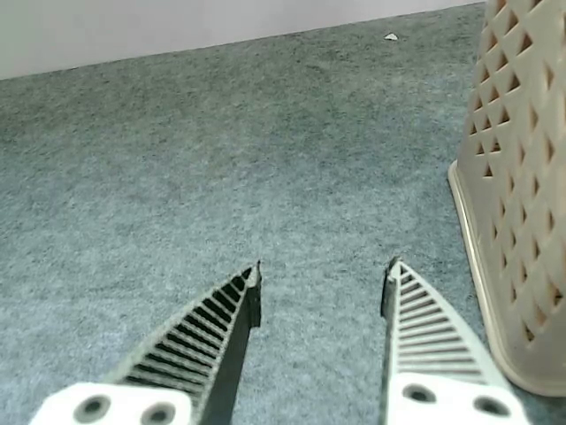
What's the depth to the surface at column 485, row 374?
Around 75 mm.
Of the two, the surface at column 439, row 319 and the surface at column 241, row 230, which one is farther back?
The surface at column 241, row 230.
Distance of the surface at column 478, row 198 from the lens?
Around 201 mm.
